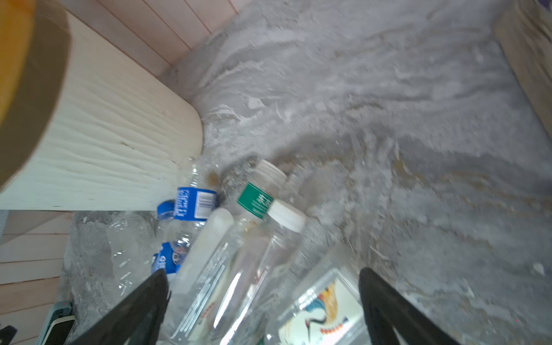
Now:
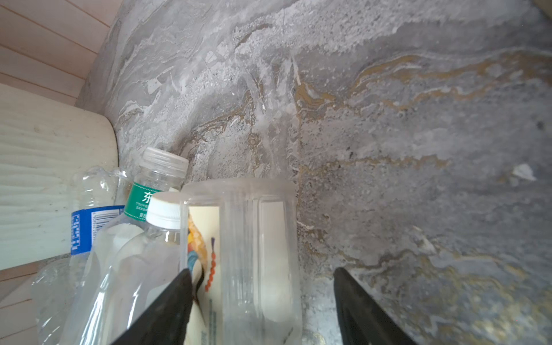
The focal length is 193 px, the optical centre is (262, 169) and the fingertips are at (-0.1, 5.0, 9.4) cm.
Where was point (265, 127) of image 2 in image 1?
[362, 177]
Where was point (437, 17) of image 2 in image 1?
[508, 159]
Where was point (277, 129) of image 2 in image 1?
[372, 183]
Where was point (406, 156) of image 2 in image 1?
[468, 235]
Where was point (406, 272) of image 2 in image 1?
[452, 304]
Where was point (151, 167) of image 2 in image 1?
[265, 176]
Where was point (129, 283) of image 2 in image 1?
[261, 259]
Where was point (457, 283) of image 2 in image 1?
[484, 319]
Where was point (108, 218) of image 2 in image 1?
[207, 199]
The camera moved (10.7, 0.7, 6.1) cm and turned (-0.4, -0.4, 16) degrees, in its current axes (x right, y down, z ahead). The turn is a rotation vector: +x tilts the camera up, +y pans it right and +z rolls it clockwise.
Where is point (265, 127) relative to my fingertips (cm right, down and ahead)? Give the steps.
Same point in image 1: (362, 177)
Lens distortion: small
Without the rotation = (362, 177) rotated by (0.4, 0.4, -16) degrees = (362, 148)
Disparity in x = 362 - 265 = 97 px
Pixels from centre = 362 - 262 = 100 px
Depth = (focal length · move right - pixels from centre · move ahead) / disparity = (193 · 10.7 - 100 · 6.1) / 97 = (2065.1 - 610) / 97 = 1455.1 / 97 = 15.0 cm
Right of the camera ≈ 0.2 cm
Down from the camera ≈ -3.1 cm
Offset = (right, down, depth) - fingertips = (0.2, -3.1, 15.0) - (-0.1, 5.0, 9.4) = (0.3, -8.1, 5.6) cm
Between the fingers? no
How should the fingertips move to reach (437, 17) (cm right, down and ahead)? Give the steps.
Same point in image 1: (508, 159)
Lens distortion: small, but non-square pixels can throw off triangulation
Depth by eye ≈ 9.8 cm
Right of the camera ≈ 8.9 cm
Down from the camera ≈ -7.2 cm
Offset = (right, down, depth) - fingertips = (8.9, -7.2, 9.8) - (-0.1, 5.0, 9.4) = (9.0, -12.2, 0.4) cm
Between the fingers? no
